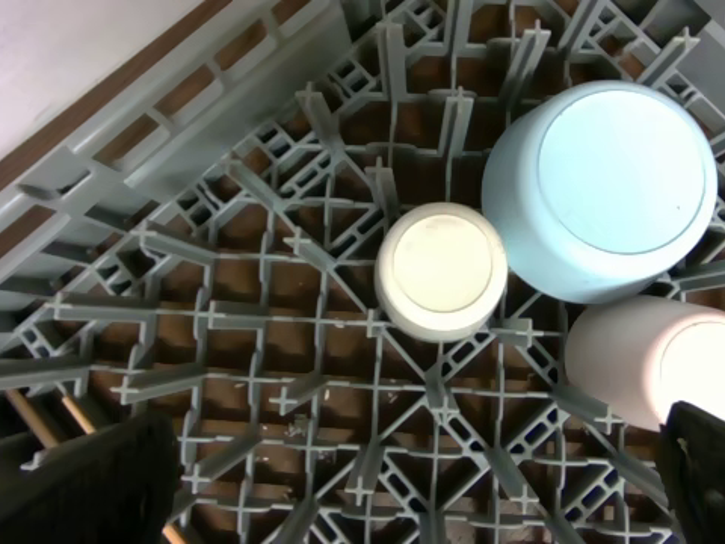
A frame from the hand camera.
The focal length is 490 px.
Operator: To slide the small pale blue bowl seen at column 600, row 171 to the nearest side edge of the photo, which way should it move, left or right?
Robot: right
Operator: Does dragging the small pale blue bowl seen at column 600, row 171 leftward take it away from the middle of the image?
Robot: no
